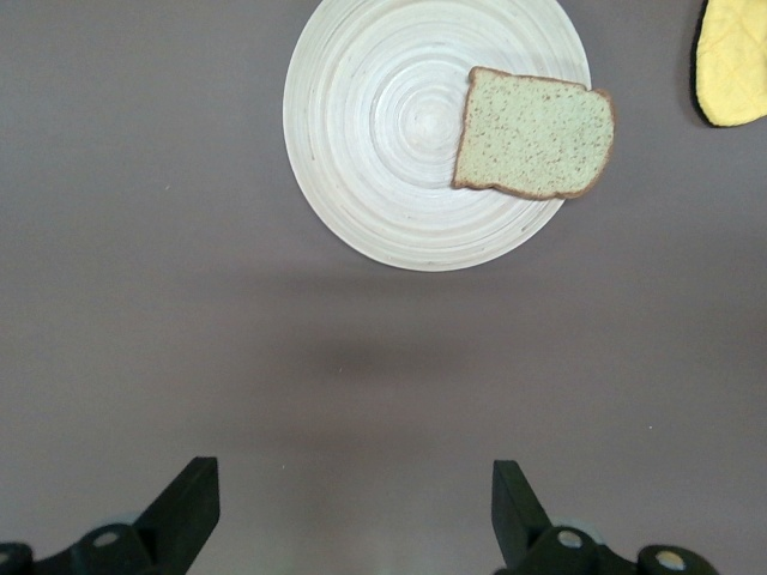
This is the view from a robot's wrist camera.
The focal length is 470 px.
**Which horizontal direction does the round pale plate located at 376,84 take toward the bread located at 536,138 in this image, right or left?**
Right

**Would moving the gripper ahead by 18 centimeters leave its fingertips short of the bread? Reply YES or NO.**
YES

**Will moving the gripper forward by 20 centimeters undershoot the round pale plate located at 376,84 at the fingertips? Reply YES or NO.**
YES

